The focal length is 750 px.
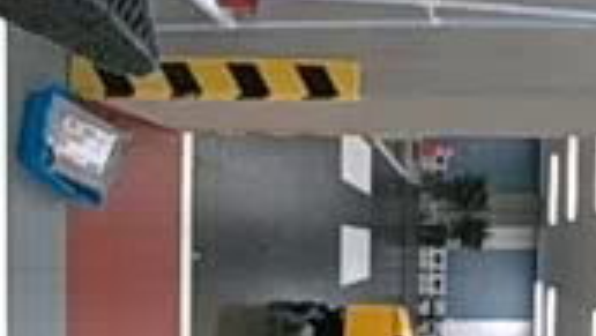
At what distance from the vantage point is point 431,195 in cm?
1329.1

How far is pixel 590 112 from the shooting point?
7.165ft

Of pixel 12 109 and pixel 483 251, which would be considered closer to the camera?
pixel 12 109

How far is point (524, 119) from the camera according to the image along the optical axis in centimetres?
235.8

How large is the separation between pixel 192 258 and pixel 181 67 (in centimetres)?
117.5

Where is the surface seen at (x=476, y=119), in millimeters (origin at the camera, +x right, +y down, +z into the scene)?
(576, -159, 2398)

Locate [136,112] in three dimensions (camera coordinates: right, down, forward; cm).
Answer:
(-50.0, -16.9, 262.5)

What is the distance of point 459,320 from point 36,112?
11.752 metres

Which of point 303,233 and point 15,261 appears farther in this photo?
point 303,233

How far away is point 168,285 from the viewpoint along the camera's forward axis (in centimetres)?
291.9

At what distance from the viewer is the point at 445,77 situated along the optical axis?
202.5 cm

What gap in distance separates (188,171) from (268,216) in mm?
1248

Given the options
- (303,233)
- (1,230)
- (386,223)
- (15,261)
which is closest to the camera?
(1,230)

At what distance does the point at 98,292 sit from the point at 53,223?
12.68 inches

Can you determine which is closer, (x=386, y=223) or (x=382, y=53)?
(x=382, y=53)

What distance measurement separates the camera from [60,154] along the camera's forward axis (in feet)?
6.727

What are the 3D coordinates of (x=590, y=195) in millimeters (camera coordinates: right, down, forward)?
(3589, 310, 8807)

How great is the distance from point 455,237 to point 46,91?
38.163ft

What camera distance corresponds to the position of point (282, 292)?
15.160 feet

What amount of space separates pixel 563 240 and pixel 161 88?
963.6 cm

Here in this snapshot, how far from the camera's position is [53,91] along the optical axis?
80.62 inches

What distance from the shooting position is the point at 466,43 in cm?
201.3

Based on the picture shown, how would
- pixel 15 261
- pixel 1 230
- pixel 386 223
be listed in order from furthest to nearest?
pixel 386 223, pixel 15 261, pixel 1 230
